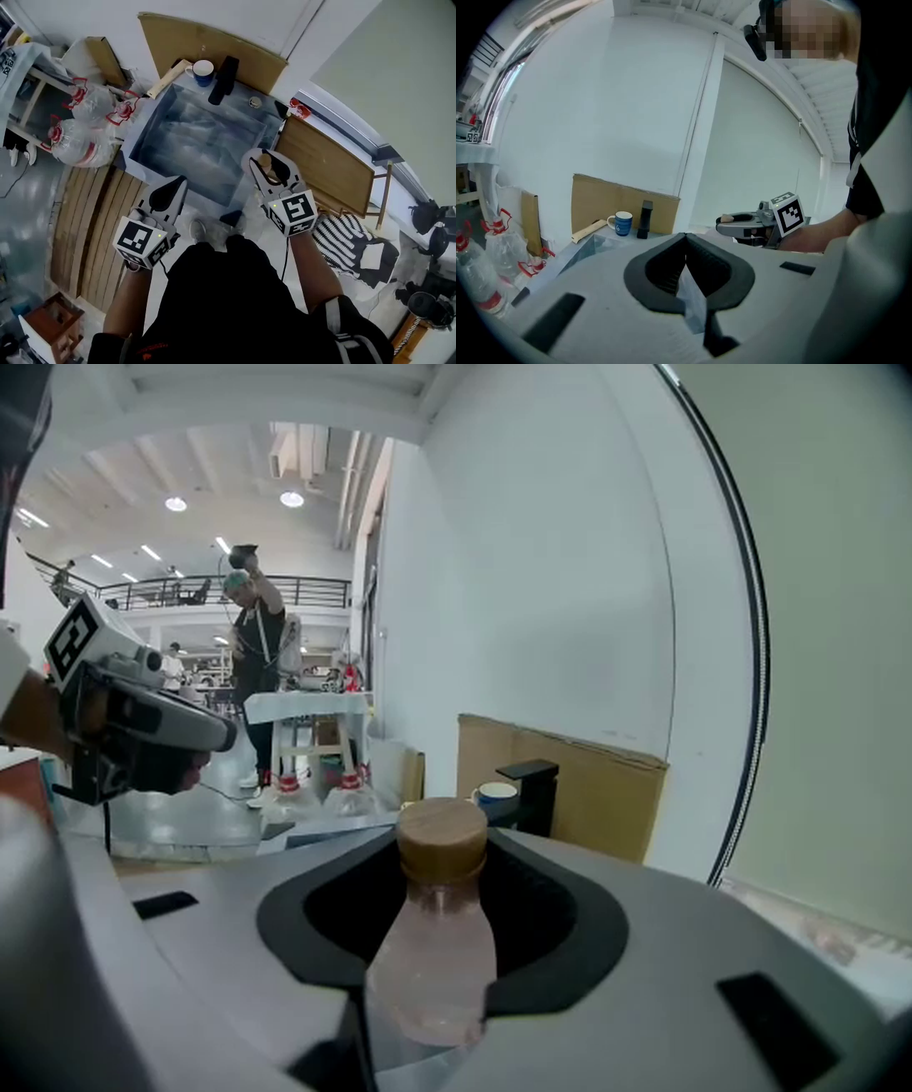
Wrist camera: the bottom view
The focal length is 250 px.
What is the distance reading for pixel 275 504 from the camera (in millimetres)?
3537

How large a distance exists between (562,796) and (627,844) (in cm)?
14.3

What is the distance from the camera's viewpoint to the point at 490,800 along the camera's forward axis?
1.487 ft

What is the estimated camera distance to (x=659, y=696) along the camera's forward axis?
0.30m

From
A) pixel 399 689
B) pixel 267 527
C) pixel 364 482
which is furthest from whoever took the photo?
pixel 267 527

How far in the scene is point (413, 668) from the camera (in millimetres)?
1290

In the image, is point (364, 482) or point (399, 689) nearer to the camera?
point (399, 689)

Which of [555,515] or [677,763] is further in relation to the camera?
[555,515]

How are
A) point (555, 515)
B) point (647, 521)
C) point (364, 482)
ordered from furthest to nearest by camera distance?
1. point (364, 482)
2. point (555, 515)
3. point (647, 521)

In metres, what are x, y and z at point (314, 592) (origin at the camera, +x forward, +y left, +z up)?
(5.276, 3.561, 3.351)

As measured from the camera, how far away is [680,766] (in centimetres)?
26.8

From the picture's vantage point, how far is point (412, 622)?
1.30 m

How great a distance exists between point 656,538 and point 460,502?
0.83 m

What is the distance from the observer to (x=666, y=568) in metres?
0.26

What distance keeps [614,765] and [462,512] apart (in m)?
0.98

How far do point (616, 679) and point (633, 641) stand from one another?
0.220ft

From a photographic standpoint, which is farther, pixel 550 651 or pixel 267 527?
pixel 267 527

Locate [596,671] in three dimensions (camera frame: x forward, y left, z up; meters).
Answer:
(0.399, -0.245, 0.096)

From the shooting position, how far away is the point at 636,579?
0.31 meters

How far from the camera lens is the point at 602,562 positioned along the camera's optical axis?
1.157 ft

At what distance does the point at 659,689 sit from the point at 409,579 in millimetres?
1455

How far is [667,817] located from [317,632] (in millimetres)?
7085

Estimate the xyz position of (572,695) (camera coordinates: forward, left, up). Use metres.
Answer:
(0.448, -0.221, 0.061)
